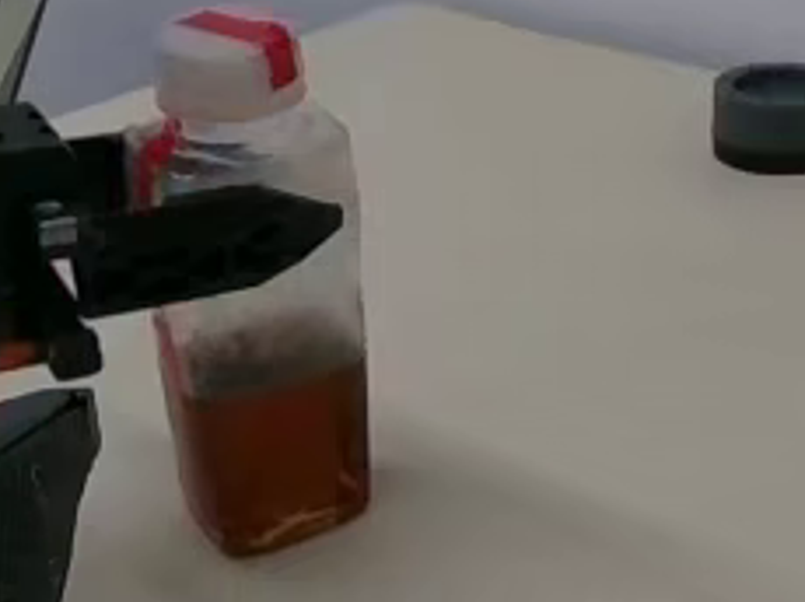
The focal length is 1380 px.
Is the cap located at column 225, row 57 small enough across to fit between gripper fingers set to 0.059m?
Yes.
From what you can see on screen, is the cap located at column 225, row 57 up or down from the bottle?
Up.
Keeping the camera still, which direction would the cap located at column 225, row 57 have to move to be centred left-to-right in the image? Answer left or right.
Right.
